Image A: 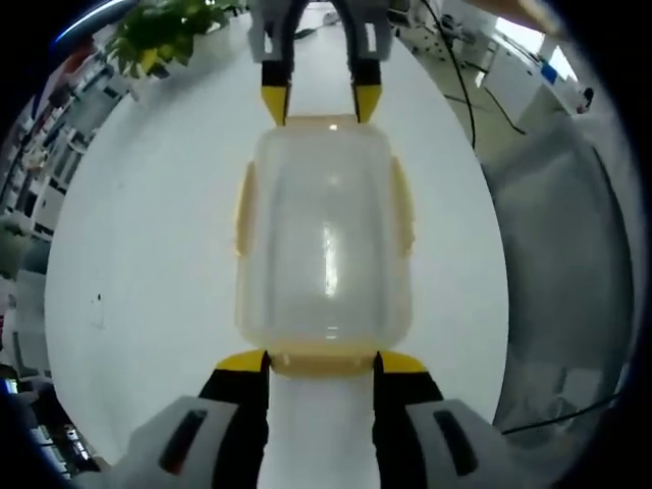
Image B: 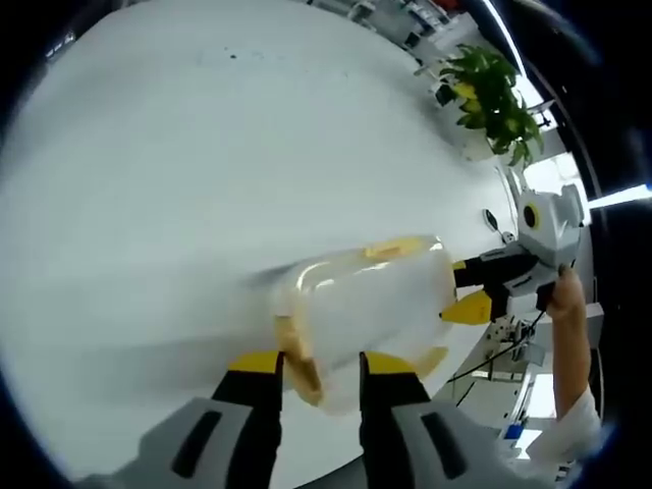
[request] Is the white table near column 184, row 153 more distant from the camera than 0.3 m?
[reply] Nope.
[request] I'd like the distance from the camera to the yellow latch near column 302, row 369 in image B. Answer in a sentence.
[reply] The range from the camera to the yellow latch near column 302, row 369 in image B is 0.105 m.
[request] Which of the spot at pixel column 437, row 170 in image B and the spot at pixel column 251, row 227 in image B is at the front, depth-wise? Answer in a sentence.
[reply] When the spot at pixel column 437, row 170 in image B and the spot at pixel column 251, row 227 in image B are compared by distance to the camera, the closer is the spot at pixel column 251, row 227 in image B.
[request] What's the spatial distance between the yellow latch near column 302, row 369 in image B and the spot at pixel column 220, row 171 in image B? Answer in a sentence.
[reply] The distance from the yellow latch near column 302, row 369 in image B to the spot at pixel column 220, row 171 in image B is 0.175 m.
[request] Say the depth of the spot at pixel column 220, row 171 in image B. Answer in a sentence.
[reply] The z-distance from the camera to the spot at pixel column 220, row 171 in image B is 0.172 m.
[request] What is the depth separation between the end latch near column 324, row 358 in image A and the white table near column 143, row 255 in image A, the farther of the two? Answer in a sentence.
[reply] The distance from the camera to the white table near column 143, row 255 in image A exceeds that to the end latch near column 324, row 358 in image A by 0.110 m.
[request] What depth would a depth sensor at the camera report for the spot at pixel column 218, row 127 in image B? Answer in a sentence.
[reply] The spot at pixel column 218, row 127 in image B has a depth from the camera of 0.176 m.
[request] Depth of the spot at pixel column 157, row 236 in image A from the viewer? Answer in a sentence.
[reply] The range from the camera to the spot at pixel column 157, row 236 in image A is 0.223 m.
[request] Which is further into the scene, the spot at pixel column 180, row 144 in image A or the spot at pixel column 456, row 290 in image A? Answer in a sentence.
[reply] Between the spot at pixel column 180, row 144 in image A and the spot at pixel column 456, row 290 in image A, the more distant from the lens is the spot at pixel column 180, row 144 in image A.
